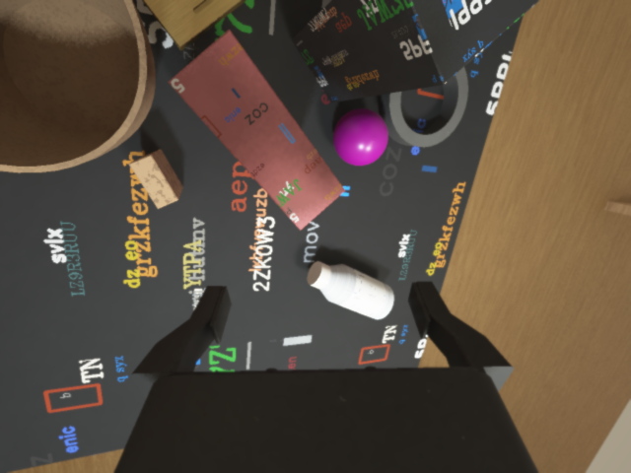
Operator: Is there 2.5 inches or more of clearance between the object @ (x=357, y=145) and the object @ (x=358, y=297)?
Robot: yes
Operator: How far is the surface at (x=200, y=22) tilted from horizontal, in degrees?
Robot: 1
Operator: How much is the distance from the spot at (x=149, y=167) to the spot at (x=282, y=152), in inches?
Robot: 5.1
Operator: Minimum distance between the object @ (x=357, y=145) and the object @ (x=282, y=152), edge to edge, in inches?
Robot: 1.9
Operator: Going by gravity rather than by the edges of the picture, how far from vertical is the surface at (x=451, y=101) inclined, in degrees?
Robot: 0
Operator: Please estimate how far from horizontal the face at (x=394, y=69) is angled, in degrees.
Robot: 90
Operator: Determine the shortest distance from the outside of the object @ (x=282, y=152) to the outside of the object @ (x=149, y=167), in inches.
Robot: 1.9
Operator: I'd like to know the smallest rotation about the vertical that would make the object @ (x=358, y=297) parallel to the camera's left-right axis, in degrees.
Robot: 32
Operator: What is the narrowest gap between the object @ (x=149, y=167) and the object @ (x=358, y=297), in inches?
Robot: 6.6
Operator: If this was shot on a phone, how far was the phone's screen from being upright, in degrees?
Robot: 62
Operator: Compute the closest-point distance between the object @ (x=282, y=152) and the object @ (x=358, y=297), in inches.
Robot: 4.3
